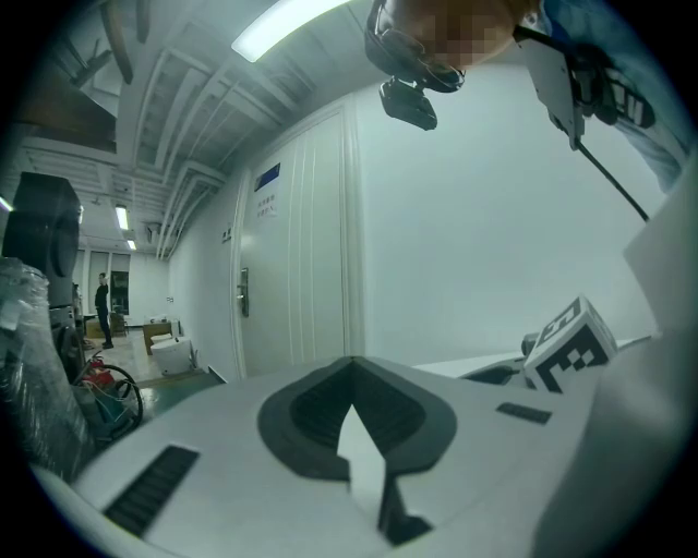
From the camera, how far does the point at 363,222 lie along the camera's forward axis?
0.599 metres

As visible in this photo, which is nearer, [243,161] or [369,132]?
[369,132]

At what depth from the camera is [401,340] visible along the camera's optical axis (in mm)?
524

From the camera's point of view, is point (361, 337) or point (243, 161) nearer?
point (361, 337)

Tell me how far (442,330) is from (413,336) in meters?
0.093

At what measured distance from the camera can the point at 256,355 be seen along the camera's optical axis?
934 millimetres

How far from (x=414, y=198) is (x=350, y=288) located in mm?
392

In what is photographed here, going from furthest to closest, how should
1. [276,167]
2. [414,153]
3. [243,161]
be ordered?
1. [243,161]
2. [276,167]
3. [414,153]

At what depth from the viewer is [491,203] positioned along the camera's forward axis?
398 millimetres

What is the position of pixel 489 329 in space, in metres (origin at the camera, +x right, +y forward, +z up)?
(0.420, 0.397, -0.158)

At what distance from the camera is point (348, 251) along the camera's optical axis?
61.5cm

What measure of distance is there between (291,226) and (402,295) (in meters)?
0.618

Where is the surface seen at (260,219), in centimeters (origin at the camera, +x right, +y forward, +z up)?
(-55.9, 91.9, 36.2)

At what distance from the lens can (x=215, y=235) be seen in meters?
1.305

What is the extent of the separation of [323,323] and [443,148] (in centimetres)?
82.7

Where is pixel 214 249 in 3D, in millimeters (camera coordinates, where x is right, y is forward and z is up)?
(-1297, 1300, 274)

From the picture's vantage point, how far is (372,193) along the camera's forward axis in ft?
1.917

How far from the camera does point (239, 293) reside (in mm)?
998

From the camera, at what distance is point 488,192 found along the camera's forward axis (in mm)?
400

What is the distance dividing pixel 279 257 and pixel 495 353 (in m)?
0.980

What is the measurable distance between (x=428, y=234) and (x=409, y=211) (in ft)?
0.337

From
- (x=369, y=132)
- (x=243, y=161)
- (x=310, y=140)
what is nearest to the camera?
(x=369, y=132)
